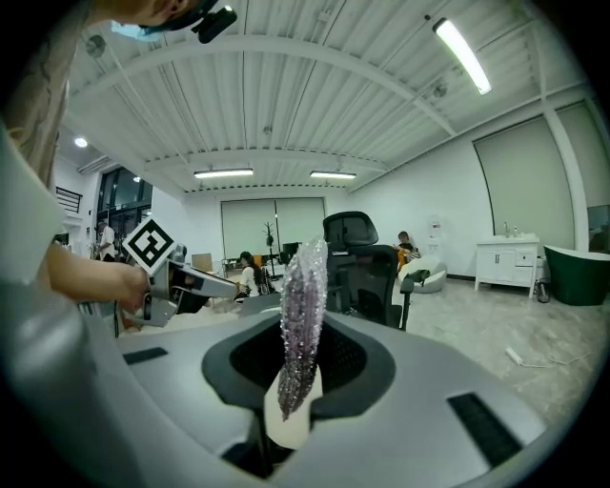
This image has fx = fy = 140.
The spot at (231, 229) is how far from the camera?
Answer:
402 centimetres
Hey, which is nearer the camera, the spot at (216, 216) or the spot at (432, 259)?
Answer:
the spot at (432, 259)
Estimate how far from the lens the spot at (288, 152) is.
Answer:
260 centimetres
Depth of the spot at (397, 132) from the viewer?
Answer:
205 centimetres
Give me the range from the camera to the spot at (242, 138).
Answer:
206 centimetres
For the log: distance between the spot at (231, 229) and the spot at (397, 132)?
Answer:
472 centimetres
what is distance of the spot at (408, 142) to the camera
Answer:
231 centimetres
